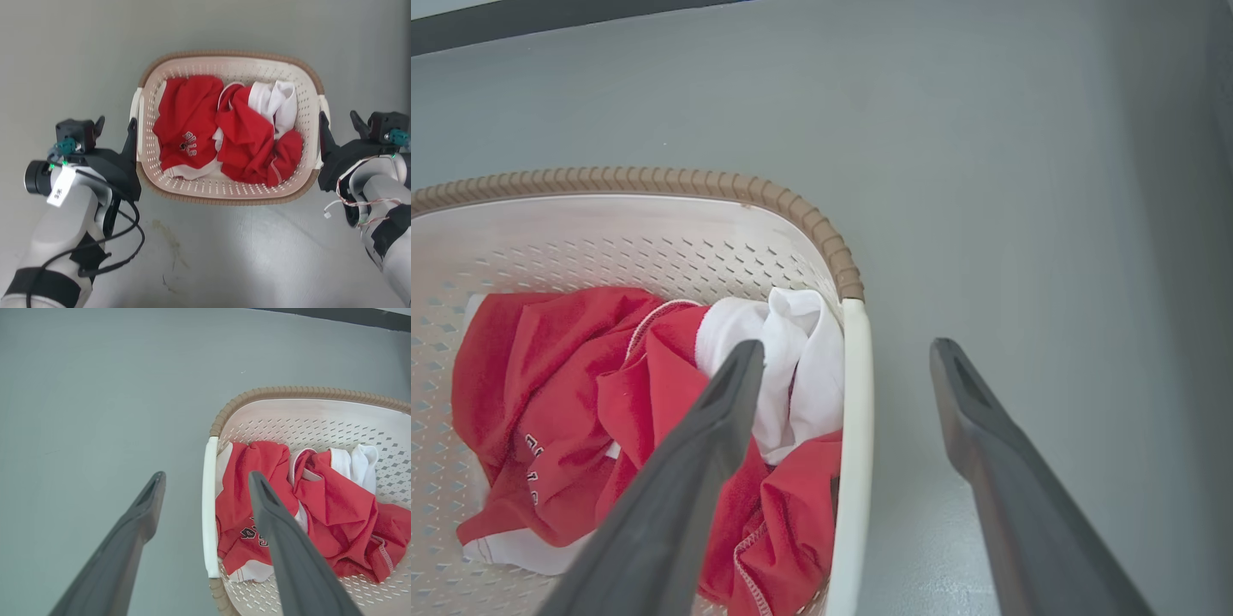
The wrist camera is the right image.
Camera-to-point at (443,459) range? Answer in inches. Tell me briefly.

10.7 in.

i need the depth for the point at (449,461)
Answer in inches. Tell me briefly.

Roughly 10.8 in from the viewpoint.

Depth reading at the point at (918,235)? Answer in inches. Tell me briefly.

That's 11.6 in.

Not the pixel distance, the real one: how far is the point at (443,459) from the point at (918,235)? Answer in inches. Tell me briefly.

Roughly 13.4 in.

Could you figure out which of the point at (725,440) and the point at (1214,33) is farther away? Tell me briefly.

The point at (1214,33), it's more distant.

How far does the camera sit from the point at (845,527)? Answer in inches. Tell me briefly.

Somewhere near 4.4 in.

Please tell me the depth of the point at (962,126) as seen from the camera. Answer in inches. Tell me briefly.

Its depth is about 12.2 in.

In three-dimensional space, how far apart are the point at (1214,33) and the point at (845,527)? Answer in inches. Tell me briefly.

Just about 16.0 in.

